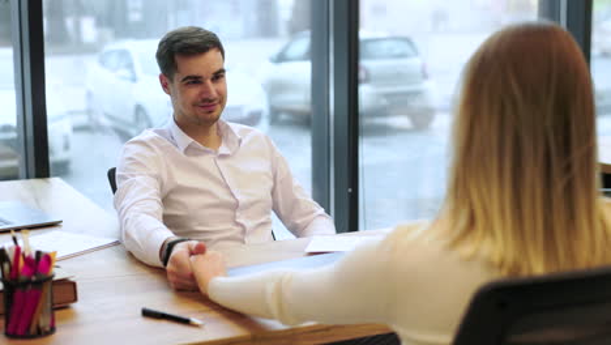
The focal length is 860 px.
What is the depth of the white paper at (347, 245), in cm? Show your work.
Opposite edges: (308, 243), (377, 240)
Physical size across the view ~ 18.1 cm
Apparent size = sqrt((377 - 308)**2 + (243 - 240)**2) = 69 px
Distance = focal length * physical size / apparent size = 860 * 18.1 / 69 = 225.6 cm
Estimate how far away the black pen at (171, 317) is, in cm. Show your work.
Opposite edges: (140, 311), (203, 324)
Physical size across the view ~ 12.8 cm
Apparent size = sqrt((203 - 140)**2 + (324 - 311)**2) = 64 px
Distance = focal length * physical size / apparent size = 860 * 12.8 / 64 = 172.0 cm
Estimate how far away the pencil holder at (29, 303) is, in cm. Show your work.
Opposite edges: (29, 279), (29, 338)
Physical size across the view ~ 11.1 cm
Apparent size = 338 - 279 = 59 px
Distance = focal length * physical size / apparent size = 860 * 11.1 / 59 = 161.8 cm
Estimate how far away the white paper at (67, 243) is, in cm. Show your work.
Opposite edges: (29, 237), (117, 241)
Physical size across the view ~ 23.9 cm
Apparent size = sqrt((117 - 29)**2 + (241 - 237)**2) = 88 px
Distance = focal length * physical size / apparent size = 860 * 23.9 / 88 = 233.6 cm
